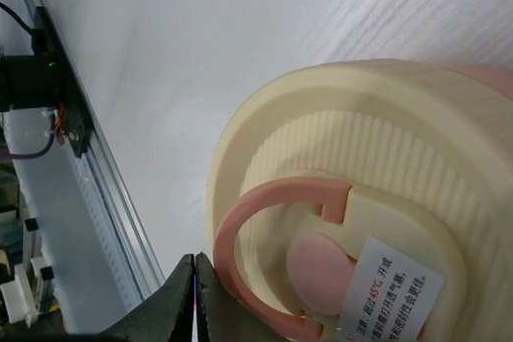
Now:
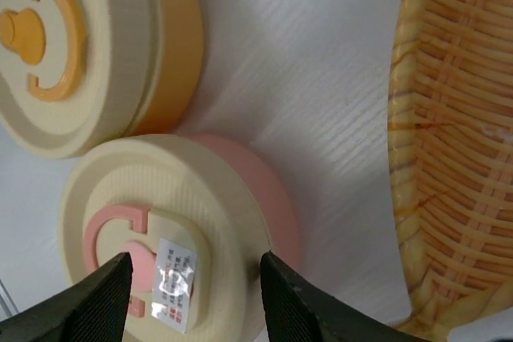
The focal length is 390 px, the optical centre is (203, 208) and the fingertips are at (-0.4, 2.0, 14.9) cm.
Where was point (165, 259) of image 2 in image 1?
[373, 272]
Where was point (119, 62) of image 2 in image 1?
out of view
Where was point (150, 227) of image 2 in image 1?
[350, 216]
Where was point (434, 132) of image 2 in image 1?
out of view
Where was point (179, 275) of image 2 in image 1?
[397, 303]
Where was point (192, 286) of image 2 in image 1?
[422, 328]
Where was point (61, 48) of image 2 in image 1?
out of view
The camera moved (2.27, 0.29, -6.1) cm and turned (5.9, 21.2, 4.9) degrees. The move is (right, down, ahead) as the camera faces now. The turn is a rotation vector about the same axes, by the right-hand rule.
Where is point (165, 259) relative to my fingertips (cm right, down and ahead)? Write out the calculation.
Same point in image 1: (373, 272)
Lens distortion: small
Corrected for the turn = (373, 272) rotated by (-5.9, -21.2, -4.9) degrees = (227, 299)
Disparity in x = 227 − 165 = 62 px
Pixels from centre = 227 − 203 = 24 px
Depth = (focal length × move right − pixels from centre × move ahead) / disparity = (390 × 2.27 − 24 × (-6.1)) / 62 = (885.3 − (-146.4)) / 62 = 1031.7 / 62 = 16.6 cm
Right of the camera = (x − centre x) × depth / focal length = (165 − 203) × 16.6 / 390 = -1.6 cm
Down from the camera = (y − centre y) × depth / focal length = (259 − 208) × 16.6 / 390 = 2.2 cm
From the fingertips = (right, down, depth) − fingertips = (-1.6, 2.2, 16.6) − (-0.4, 2.0, 14.9) = (-1.2, 0.2, 1.7) cm
Is that point where the fingertips would close? maybe
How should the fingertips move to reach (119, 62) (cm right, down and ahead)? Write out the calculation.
Same point in image 1: out of view, so can't triangulate
Estimated depth ≈ 16.5 cm
Right of the camera = (x − centre x) × depth / focal length = (119 − 203) × 16.5 / 390 = -3.6 cm
Down from the camera = (y − centre y) × depth / focal length = (62 − 208) × 16.5 / 390 = -6.2 cm
From the fingertips = (right, down, depth) − fingertips = (-3.6, -6.2, 16.5) − (-0.4, 2.0, 14.9) = (-3.2, -8.2, 1.6) cm
Is that point where the fingertips would close? no
